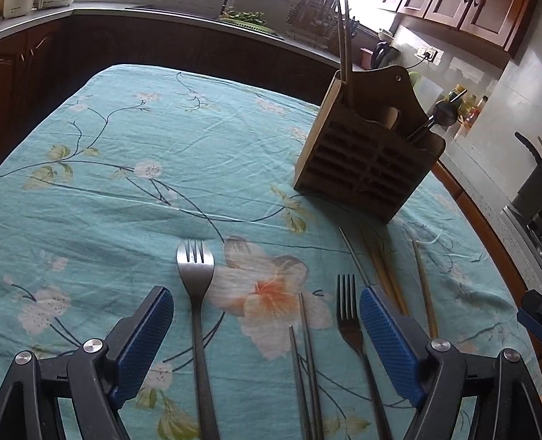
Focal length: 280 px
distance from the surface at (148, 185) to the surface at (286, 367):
21.1 cm
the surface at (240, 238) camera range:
26.0 cm
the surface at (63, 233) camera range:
18.8 cm
